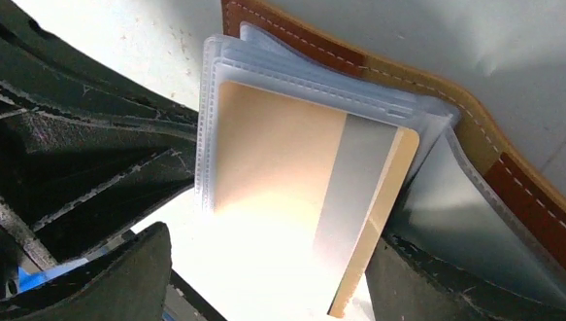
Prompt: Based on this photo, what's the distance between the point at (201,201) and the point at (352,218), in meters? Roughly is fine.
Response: Somewhere around 0.05 meters.

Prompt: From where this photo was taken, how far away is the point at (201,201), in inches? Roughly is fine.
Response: About 6 inches.

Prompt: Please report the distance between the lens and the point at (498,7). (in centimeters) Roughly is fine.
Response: About 9 centimeters from the camera.

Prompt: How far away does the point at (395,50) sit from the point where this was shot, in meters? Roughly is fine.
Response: 0.11 meters.

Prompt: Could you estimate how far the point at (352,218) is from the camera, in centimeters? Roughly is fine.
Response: Looks like 13 centimeters.

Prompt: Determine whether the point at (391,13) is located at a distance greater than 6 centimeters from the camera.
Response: Yes.

